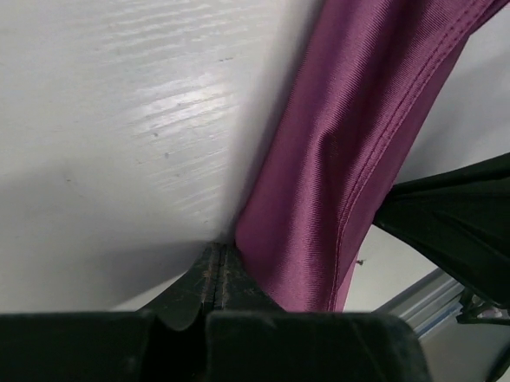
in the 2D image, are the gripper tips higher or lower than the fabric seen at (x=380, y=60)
lower
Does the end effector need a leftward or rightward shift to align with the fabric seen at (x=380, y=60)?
right
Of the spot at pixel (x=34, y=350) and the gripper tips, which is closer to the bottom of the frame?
the spot at pixel (x=34, y=350)
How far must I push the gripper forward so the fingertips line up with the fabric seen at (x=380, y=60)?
4.3 cm
